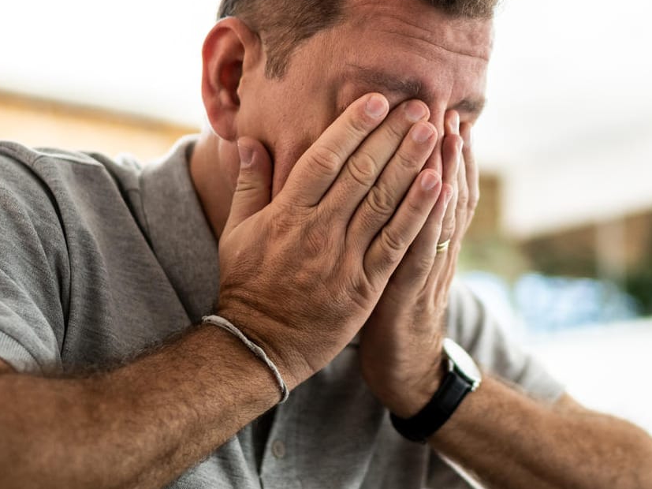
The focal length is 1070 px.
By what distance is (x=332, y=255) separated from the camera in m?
0.88

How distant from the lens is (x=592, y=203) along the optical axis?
6.62 metres

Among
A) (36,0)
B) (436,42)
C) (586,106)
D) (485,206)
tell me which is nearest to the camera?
(436,42)

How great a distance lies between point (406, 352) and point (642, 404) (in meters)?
5.24

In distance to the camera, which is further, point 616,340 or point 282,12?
point 616,340

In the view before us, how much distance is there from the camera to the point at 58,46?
538 centimetres

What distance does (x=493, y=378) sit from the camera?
108cm

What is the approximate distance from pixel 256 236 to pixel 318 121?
0.15m

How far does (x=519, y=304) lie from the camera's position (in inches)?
274

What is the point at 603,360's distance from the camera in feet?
20.5

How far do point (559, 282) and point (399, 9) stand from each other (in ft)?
19.8

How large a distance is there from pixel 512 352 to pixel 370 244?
40 cm

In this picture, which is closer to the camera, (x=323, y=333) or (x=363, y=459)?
(x=323, y=333)

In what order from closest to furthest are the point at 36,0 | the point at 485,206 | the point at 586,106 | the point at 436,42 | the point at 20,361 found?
the point at 20,361 → the point at 436,42 → the point at 36,0 → the point at 586,106 → the point at 485,206

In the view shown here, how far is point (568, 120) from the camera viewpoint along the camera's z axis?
6.28 metres

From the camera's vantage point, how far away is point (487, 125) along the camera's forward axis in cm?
644

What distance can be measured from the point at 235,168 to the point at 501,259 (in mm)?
6083

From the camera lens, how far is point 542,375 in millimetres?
1230

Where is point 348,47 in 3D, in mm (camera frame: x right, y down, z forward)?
(21, -176, 976)

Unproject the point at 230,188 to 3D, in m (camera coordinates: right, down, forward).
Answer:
(-0.09, -0.05, 1.06)

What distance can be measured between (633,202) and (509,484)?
5612mm

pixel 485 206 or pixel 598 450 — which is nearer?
pixel 598 450

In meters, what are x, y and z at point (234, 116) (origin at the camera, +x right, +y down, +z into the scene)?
(-0.09, -0.13, 1.07)
